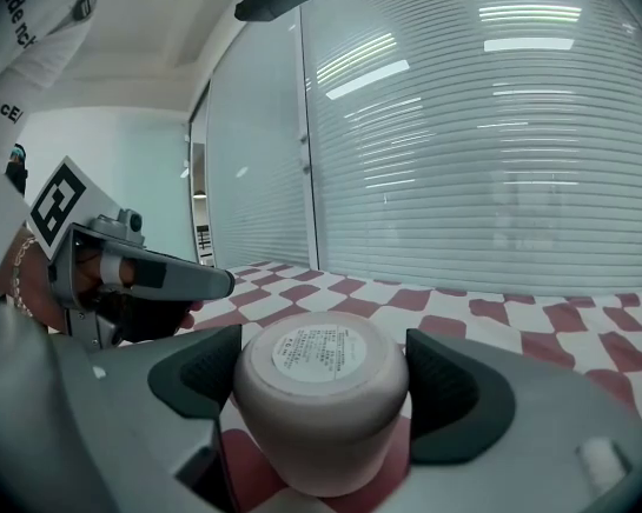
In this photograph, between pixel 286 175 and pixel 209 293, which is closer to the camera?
pixel 209 293

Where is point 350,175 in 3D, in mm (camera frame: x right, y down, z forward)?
(79, -218, 450)

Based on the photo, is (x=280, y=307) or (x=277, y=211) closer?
(x=280, y=307)

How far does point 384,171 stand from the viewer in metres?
0.391

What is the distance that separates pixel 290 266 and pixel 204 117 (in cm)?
234.0

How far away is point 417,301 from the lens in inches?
12.31

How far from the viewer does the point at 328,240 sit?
1.765ft

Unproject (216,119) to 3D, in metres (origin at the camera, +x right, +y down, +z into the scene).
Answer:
(-0.774, -0.989, 0.987)

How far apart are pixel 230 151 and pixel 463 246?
116.1cm

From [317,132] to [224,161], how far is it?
77.9cm

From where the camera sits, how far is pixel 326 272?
53.5cm

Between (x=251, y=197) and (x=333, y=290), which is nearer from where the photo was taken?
(x=333, y=290)

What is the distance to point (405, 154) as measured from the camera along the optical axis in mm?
349

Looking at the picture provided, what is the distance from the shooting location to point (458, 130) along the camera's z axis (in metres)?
0.261

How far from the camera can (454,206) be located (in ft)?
1.021

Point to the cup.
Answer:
(321,444)

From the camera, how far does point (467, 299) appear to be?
28.8cm

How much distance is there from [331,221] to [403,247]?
0.219 m
